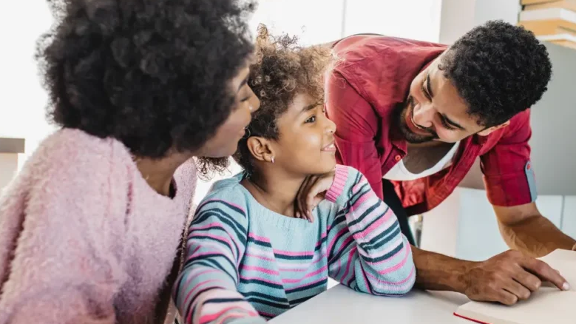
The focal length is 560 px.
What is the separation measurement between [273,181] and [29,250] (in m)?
0.41

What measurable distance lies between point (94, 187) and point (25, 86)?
1.22 m

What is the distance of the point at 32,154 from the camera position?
59cm

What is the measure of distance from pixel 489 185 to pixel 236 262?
94 centimetres

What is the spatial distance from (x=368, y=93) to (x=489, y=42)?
271 mm

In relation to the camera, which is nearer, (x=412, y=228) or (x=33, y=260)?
(x=33, y=260)

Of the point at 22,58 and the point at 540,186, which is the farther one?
the point at 540,186

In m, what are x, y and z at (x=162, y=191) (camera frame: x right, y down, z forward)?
(-0.16, 0.04, 0.71)

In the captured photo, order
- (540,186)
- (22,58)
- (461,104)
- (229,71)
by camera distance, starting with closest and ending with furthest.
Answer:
(229,71)
(461,104)
(22,58)
(540,186)

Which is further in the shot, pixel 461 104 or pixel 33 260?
pixel 461 104

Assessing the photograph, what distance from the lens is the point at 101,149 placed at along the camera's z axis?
58 centimetres

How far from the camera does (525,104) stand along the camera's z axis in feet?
3.58

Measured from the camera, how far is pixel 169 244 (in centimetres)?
69

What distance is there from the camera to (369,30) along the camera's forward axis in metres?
2.33

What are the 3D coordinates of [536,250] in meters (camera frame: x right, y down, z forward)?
(0.60, 0.21, 1.31)

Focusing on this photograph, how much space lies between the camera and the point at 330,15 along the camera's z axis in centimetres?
223

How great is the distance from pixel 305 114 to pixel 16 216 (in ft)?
1.48

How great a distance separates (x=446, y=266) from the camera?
88 centimetres

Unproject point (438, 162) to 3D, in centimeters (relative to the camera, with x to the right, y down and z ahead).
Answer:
(39, 0, 143)

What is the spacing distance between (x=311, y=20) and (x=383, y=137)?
1052 mm

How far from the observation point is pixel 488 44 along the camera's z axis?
1087mm

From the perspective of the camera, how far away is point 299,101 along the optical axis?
88 cm

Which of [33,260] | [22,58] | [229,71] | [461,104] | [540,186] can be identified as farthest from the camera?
[540,186]
